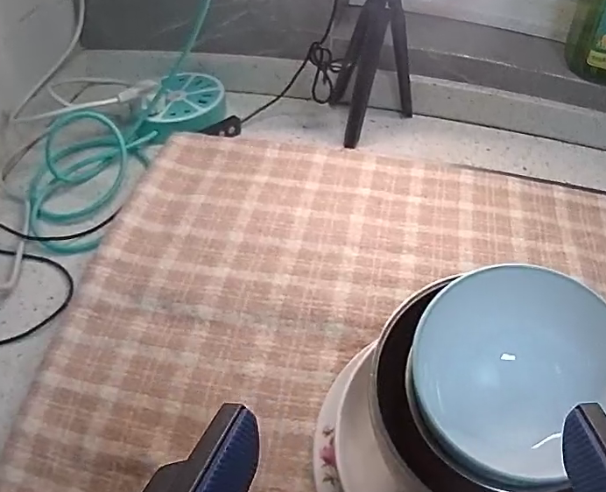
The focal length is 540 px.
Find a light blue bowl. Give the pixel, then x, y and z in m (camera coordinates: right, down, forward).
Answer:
(510, 362), at (0.093, 0.053, 0.228)

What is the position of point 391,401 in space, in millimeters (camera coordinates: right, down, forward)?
(37, 67, 224)

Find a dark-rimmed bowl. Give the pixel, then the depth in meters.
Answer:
(396,371), 0.232 meters

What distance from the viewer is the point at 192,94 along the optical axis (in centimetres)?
61.9

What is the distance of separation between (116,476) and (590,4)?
0.65 metres

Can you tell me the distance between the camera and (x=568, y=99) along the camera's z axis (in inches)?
22.99

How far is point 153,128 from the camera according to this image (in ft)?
1.90

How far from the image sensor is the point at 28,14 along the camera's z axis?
0.55 meters

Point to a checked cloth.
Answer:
(264, 257)

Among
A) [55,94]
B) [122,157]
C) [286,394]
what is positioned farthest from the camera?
[55,94]

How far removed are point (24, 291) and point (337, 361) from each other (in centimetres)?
29.6

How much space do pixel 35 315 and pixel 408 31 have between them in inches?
20.72

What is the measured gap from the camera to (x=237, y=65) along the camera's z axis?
646 millimetres

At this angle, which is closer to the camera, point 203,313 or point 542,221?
point 203,313

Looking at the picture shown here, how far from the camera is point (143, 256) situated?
42.9 centimetres

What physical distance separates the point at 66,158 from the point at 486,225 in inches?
18.25

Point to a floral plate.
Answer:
(330, 459)

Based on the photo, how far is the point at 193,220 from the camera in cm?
45.9

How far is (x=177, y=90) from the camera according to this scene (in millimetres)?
622

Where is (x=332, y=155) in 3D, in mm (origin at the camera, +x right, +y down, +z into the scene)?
(27, -89, 525)

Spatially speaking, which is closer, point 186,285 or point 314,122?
point 186,285
